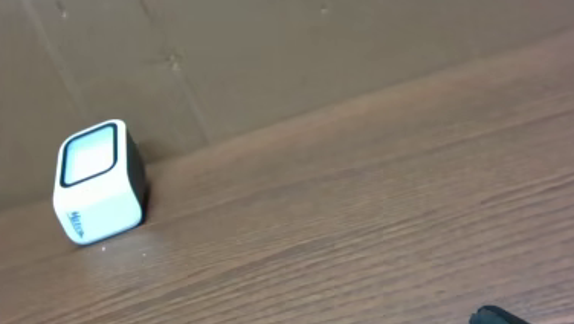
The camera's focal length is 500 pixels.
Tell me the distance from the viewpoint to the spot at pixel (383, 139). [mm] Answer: Estimated at 511 millimeters.
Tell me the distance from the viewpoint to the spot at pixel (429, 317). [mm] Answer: It's about 314 millimeters away.
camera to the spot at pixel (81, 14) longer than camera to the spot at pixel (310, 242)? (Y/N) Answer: Y
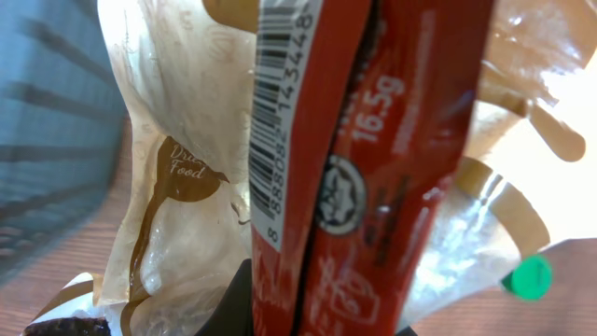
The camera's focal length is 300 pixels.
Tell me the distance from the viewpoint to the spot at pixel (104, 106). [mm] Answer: Estimated at 374 millimeters.
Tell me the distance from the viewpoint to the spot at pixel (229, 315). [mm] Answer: It's about 63 millimeters away.
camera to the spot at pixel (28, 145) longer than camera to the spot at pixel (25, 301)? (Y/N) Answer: N
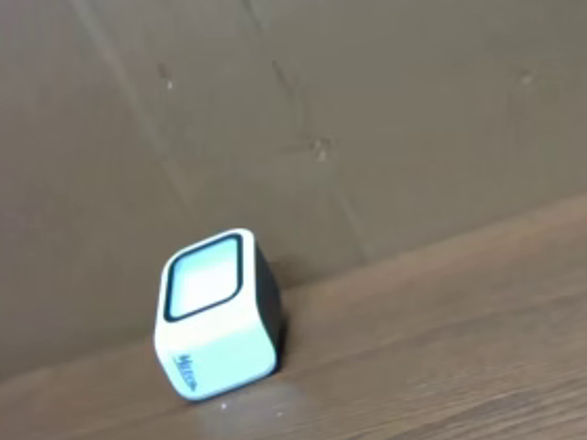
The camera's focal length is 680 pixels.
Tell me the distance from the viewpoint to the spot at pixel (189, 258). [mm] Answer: Estimated at 606 millimeters.
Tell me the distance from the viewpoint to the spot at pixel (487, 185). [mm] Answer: It's about 593 millimeters away.
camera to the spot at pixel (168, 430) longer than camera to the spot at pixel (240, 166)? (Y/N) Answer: N
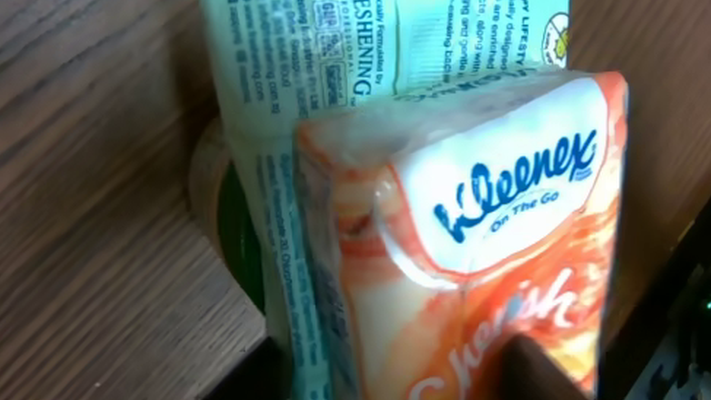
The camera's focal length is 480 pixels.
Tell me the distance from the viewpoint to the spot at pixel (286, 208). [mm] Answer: Estimated at 80 millimeters.
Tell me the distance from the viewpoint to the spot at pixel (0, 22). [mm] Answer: It's about 145 millimeters away.
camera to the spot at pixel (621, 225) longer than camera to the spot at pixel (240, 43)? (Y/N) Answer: Y
